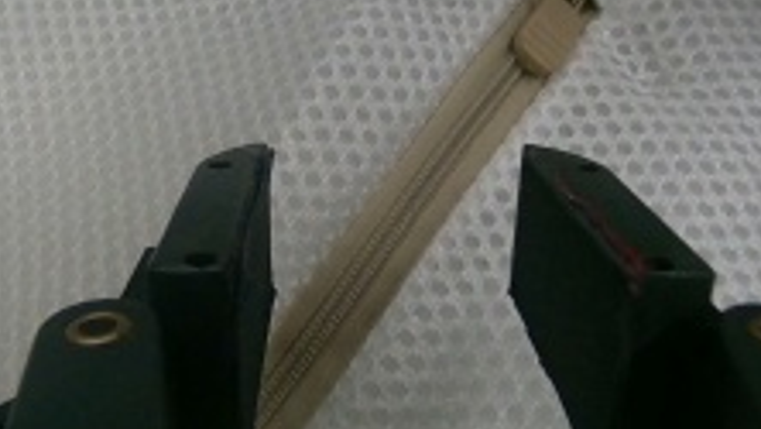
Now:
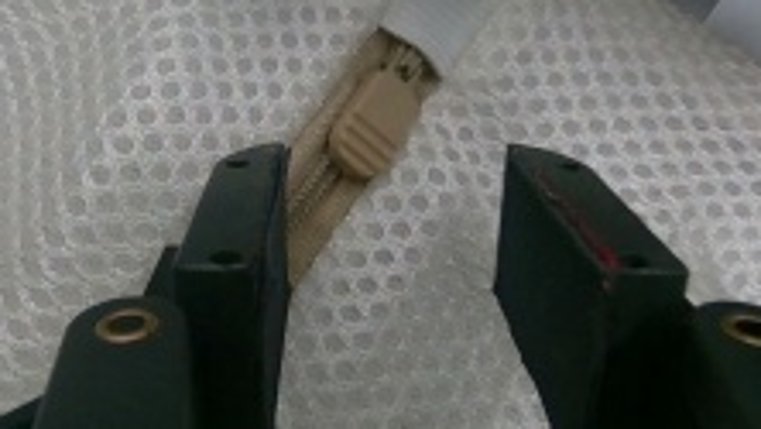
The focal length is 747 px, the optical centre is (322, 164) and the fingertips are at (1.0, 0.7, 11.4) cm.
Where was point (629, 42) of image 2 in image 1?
out of view
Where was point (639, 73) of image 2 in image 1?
out of view
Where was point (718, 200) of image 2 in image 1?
out of view
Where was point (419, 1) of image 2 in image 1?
out of view
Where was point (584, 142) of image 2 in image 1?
[727, 52]
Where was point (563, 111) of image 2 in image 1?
[707, 27]
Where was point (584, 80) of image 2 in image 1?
[722, 6]
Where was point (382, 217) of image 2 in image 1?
[546, 122]
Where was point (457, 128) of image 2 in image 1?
[616, 44]
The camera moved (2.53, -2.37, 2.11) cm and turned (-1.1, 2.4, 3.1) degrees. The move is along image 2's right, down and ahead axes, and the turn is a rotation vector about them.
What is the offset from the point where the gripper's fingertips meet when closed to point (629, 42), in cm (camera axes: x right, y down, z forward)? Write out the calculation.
Same point in image 1: out of view, so can't triangulate
Depth by eye ≈ 12.5 cm
Right of the camera = (x - centre x) * depth / focal length = (629 - 322) * 12.5 / 747 = 5.1 cm
Down from the camera = (y - centre y) * depth / focal length = (42 - 164) * 12.5 / 747 = -2.0 cm
Offset = (right, down, depth) - fingertips = (5.1, -2.0, 12.5) - (1.0, 0.7, 11.4) = (4.1, -2.7, 1.1) cm
Would the fingertips close on that exact spot? no
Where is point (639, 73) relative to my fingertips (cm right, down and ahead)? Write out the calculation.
Same point in image 1: out of view, so can't triangulate
Depth by eye ≈ 12.4 cm
Right of the camera = (x - centre x) * depth / focal length = (639 - 322) * 12.4 / 747 = 5.3 cm
Down from the camera = (y - centre y) * depth / focal length = (73 - 164) * 12.4 / 747 = -1.5 cm
Offset = (right, down, depth) - fingertips = (5.3, -1.5, 12.4) - (1.0, 0.7, 11.4) = (4.3, -2.2, 1.0) cm
Would the fingertips close on that exact spot? no
